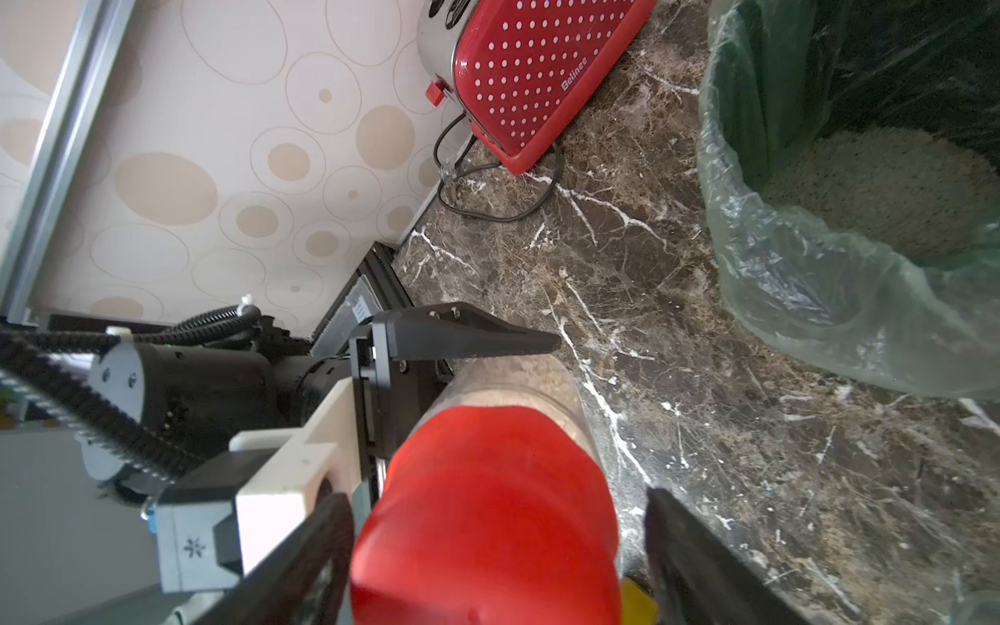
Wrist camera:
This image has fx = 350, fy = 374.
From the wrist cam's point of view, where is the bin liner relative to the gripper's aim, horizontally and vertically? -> 21.9 cm right, then 12.0 cm up.
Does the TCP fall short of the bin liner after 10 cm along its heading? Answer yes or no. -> Yes.
